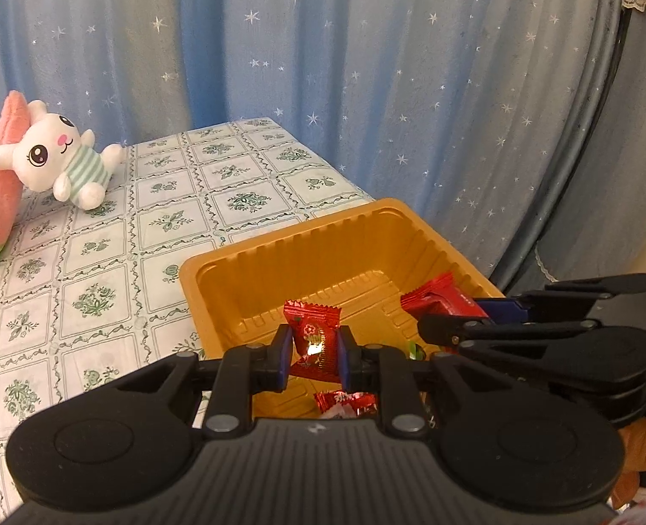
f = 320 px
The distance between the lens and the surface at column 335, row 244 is 27.9 centimeters.
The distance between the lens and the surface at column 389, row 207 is 29.3 centimeters.
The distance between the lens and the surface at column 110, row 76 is 46.1 centimeters.
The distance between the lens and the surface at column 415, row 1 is 48.3 centimeters.
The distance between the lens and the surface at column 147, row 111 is 48.4 centimeters.
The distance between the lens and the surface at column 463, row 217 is 107.6 centimeters.
